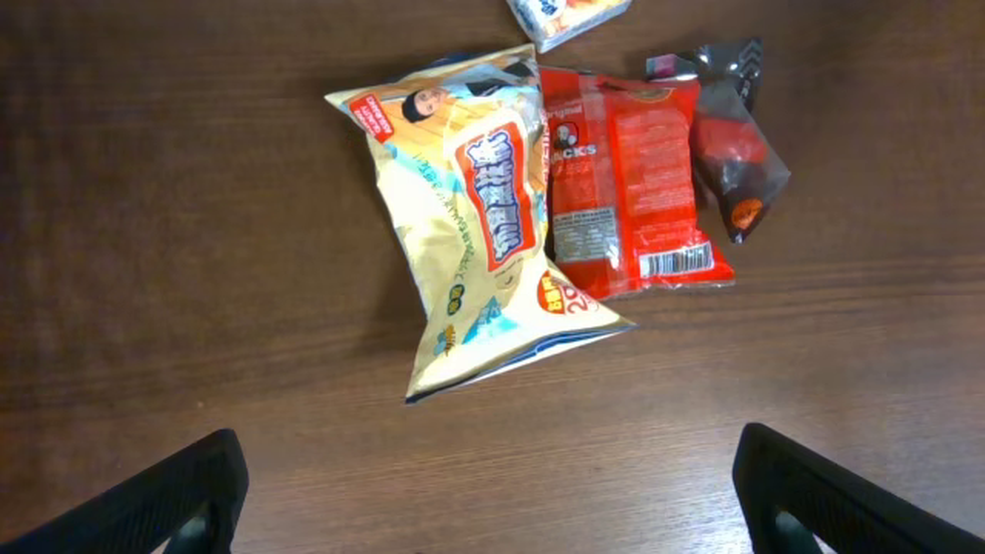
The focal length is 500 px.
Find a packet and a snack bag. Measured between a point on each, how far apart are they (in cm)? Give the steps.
Packet: pixel (741, 168), depth ≈ 32.8 cm
Snack bag: pixel (453, 125), depth ≈ 28.5 cm
Gap across the image ≈ 18.7 cm
Depth gap = 32.8 − 28.5 = 4.3 cm
Distance = √(gap across the image² + depth gap²) = √(18.7² + 4.3²) = 19.2 cm
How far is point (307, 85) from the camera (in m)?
0.330
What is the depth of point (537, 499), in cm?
32.3
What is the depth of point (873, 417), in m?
0.353
